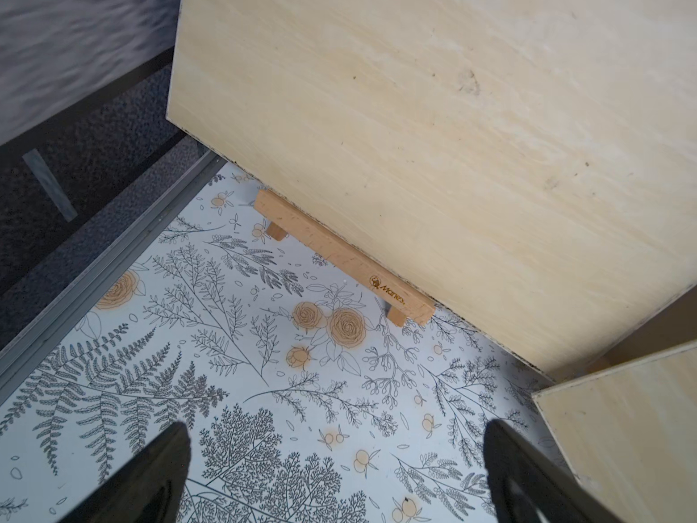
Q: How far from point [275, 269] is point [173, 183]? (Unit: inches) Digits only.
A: 7.9
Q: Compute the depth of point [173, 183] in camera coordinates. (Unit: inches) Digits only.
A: 15.1
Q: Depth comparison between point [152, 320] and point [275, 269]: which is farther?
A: point [275, 269]
